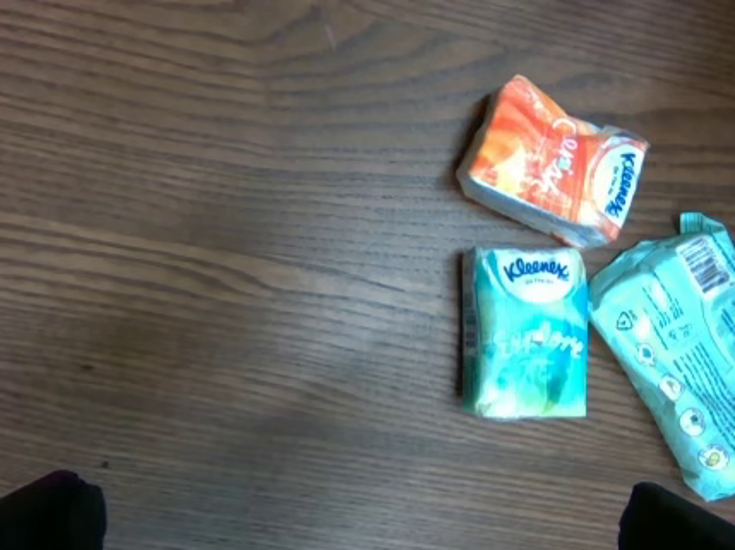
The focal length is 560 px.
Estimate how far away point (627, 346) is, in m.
0.25
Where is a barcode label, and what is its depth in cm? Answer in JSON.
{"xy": [699, 254], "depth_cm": 25.4}
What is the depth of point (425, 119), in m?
0.27
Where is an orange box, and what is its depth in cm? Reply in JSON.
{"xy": [550, 168], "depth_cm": 24.0}
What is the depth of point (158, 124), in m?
0.25
